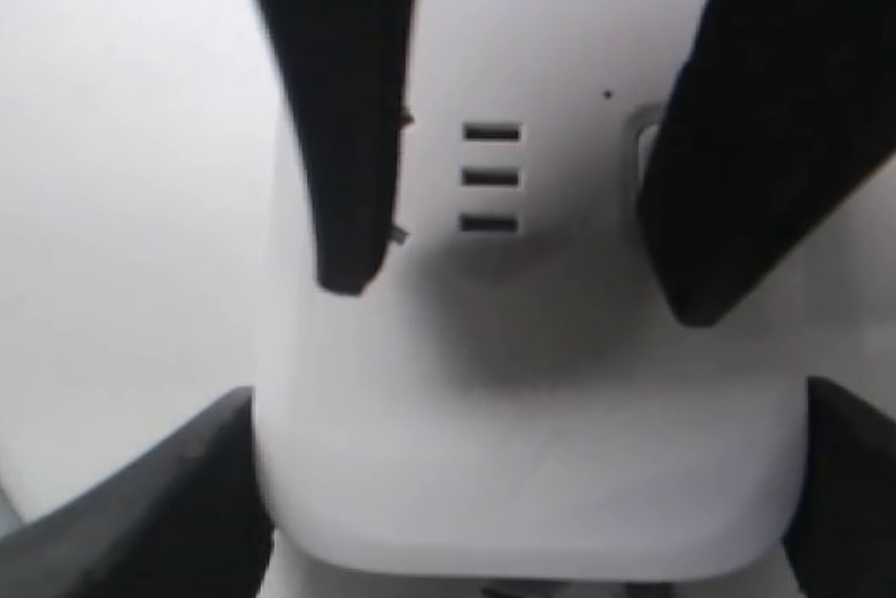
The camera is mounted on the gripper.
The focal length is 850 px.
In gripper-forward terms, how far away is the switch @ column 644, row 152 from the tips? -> 0.8 centimetres
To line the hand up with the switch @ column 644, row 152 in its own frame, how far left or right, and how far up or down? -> right by 1.5 centimetres, up by 4.5 centimetres
